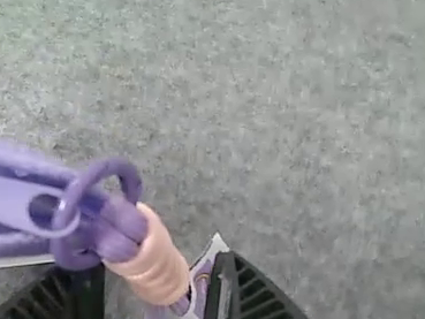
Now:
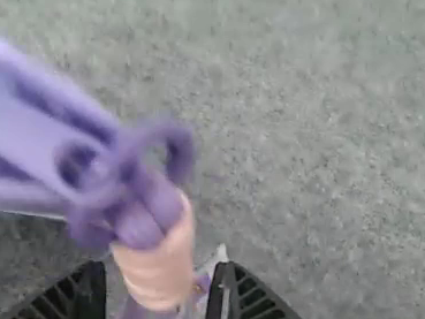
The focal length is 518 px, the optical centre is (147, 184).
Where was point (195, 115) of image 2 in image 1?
[173, 129]
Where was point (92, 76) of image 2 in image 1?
[70, 121]
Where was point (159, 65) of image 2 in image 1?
[129, 92]
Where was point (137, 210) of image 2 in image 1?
moved
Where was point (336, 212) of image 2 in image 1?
[331, 179]
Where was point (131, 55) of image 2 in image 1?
[101, 91]
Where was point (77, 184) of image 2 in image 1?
moved
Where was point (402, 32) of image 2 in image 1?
out of view
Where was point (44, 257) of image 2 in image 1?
hidden
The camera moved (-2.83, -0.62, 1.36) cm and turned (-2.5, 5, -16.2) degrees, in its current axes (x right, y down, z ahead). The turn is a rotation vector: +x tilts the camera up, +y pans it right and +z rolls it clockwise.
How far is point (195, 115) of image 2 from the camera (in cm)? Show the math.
Same point in image 1: (173, 129)
Lens distortion: small
Corrected for the turn = (173, 129) rotated by (2.5, -5, 16.2) degrees = (146, 110)
Parallax in x = 146 − 195 = -49 px
Pixels from centre = 146 − 147 = -1 px
Depth = (focal length × move right − pixels from centre × move ahead) ÷ parallax = (518 × (-2.83) − (-1) × 1.36) ÷ (-49) = (-1465.94 − (-1.36)) ÷ (-49) = -1464.58 ÷ (-49) = 29.9 cm
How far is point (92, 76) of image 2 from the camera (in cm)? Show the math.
Same point in image 1: (70, 121)
Lens distortion: small
Corrected for the turn = (70, 121) rotated by (2.5, -5, 16.2) degrees = (47, 71)
Parallax in x = 47 − 92 = -45 px
Pixels from centre = 47 − 147 = -100 px
Depth = (focal length × move right − pixels from centre × move ahead) ÷ parallax = (518 × (-2.83) − (-100) × 1.36) ÷ (-45) = (-1465.94 − (-136)) ÷ (-45) = -1329.94 ÷ (-45) = 29.6 cm
